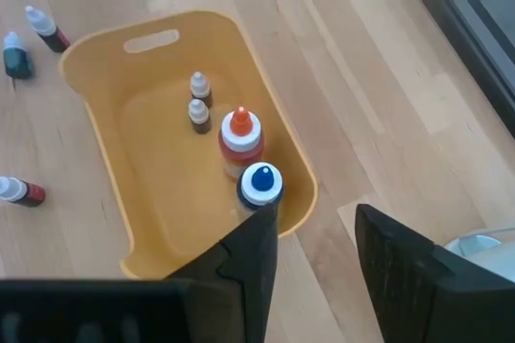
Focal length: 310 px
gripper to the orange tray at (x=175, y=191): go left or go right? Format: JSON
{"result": "left"}

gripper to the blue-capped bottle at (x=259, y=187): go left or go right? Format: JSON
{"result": "left"}

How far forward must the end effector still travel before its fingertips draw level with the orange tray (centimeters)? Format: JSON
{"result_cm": 17.0}

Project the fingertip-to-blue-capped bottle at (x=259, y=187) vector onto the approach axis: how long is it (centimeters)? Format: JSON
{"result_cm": 9.4}

